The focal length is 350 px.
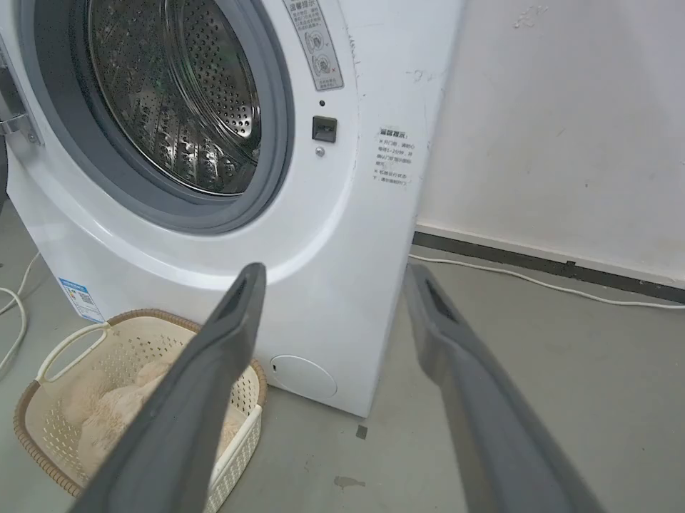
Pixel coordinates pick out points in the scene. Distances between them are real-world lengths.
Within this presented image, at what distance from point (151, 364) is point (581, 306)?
0.921 m

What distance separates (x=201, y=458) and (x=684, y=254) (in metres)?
1.070

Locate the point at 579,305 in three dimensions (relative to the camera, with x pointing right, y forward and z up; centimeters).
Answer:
(55.4, 83.6, -11.5)

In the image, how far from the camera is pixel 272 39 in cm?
28.5

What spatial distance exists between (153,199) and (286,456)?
43.8 cm

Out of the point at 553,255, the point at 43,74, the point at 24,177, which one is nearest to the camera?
the point at 43,74

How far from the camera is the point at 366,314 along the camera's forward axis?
415 mm

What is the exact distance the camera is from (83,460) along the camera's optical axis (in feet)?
1.444

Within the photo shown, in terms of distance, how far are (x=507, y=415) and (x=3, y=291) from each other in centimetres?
108.9

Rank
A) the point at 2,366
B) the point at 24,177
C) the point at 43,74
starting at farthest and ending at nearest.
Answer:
the point at 2,366 > the point at 24,177 > the point at 43,74

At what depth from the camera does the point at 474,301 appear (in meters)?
0.832

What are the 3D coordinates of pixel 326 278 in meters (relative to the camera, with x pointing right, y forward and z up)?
(-0.019, 0.399, -0.026)

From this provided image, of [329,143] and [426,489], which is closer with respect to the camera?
[329,143]

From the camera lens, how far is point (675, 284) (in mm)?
819

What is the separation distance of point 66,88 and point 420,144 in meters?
0.440

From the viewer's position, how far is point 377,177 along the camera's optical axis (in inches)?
12.08

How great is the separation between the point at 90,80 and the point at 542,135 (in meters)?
0.802

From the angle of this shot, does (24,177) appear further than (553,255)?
No

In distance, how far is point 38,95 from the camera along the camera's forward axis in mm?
389

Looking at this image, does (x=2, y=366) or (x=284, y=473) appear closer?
(x=284, y=473)

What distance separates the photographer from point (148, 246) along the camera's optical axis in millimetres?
498

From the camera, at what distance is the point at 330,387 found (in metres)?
0.540

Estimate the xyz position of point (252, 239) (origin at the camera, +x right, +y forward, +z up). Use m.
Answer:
(-0.112, 0.426, 0.021)
